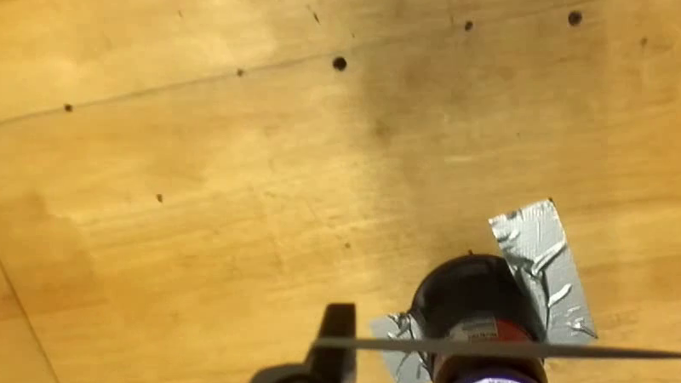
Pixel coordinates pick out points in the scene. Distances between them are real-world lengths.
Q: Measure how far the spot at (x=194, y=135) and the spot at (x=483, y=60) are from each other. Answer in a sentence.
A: From the spot at (x=194, y=135) to the spot at (x=483, y=60) it is 20.8 cm.
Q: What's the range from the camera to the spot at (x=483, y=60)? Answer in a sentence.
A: From the viewpoint of this photo, the spot at (x=483, y=60) is 41.8 cm away.
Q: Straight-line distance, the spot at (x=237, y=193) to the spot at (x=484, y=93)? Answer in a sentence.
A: distance from the spot at (x=237, y=193) to the spot at (x=484, y=93) is roughly 19.2 cm
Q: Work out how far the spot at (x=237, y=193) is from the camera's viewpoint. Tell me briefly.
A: The scene depth at the spot at (x=237, y=193) is 46.9 cm.
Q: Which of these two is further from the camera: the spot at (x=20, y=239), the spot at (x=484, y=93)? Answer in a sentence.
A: Of the spot at (x=20, y=239) and the spot at (x=484, y=93), the one farther from the camera is the spot at (x=20, y=239).
